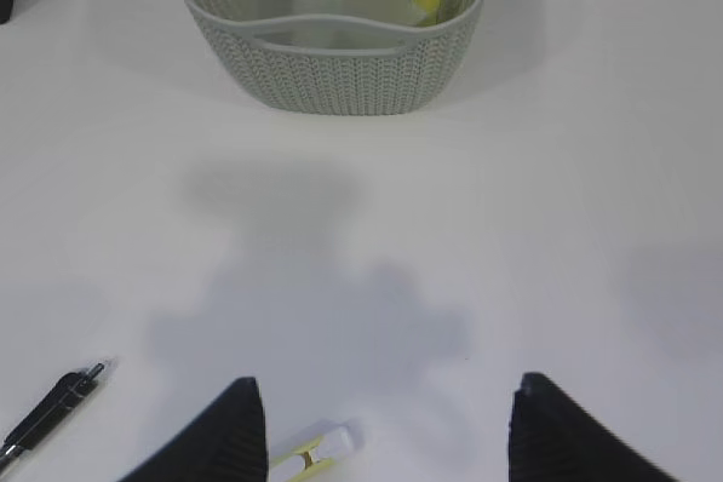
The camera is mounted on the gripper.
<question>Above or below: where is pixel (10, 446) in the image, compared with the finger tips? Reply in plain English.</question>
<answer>In the image, pixel (10, 446) is below the finger tips.</answer>
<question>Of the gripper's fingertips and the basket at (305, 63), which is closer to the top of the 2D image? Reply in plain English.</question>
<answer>The basket at (305, 63) is nearer the top of the 2D image than the gripper's fingertips.</answer>
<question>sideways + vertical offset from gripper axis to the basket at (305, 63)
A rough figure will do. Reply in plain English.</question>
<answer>For the TCP to aim directly at the basket, the required in-plane correction is 34 mm left and 43 mm up.</answer>
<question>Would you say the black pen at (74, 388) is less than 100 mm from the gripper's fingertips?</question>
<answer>No</answer>
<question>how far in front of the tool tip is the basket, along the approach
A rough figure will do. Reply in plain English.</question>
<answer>In the pointing direction, the distance still to close between the jaws and the basket is 208 mm.</answer>
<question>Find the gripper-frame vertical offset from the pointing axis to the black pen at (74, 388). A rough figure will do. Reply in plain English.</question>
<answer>The gripper's vertical error to the black pen at (74, 388), expressed in its own frame, is 106 mm down.</answer>
